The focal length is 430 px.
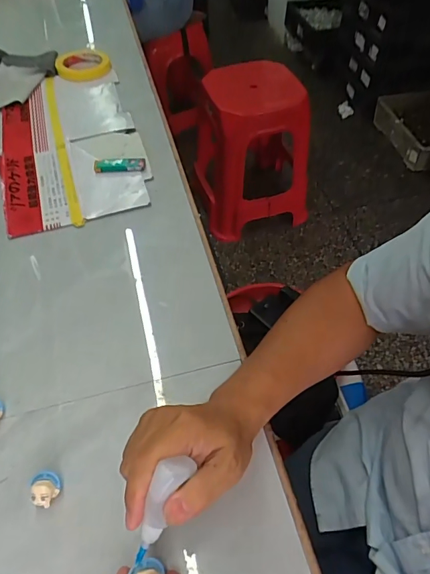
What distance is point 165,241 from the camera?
595mm

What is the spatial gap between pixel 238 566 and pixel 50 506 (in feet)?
0.581

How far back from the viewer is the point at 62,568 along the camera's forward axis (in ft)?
1.206

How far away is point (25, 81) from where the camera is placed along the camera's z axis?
31.92 inches

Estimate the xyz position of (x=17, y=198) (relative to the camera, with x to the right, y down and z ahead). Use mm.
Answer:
(-293, -130, 640)

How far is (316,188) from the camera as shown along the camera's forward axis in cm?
163.4

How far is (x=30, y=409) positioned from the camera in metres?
0.461

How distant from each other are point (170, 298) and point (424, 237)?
29.1 centimetres

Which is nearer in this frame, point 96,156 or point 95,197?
point 95,197

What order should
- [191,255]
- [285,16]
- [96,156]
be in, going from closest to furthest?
[191,255]
[96,156]
[285,16]

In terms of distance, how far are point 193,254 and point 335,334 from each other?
22.6 centimetres

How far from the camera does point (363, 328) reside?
0.483 metres

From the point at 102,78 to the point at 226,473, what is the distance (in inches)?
30.95

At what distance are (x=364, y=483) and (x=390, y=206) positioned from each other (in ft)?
4.315

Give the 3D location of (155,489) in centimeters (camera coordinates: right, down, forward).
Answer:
(-4.3, 14.6, 31.4)

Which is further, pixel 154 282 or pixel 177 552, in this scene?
pixel 154 282

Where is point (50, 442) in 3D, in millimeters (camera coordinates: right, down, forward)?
(-166, 157, 438)

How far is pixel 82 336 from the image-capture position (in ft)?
1.705

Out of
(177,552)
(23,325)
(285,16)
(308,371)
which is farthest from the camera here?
(285,16)

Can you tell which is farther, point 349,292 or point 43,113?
point 43,113

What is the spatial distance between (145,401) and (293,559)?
0.202 m

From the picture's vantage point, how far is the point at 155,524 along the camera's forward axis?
0.321 m

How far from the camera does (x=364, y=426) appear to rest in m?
0.566
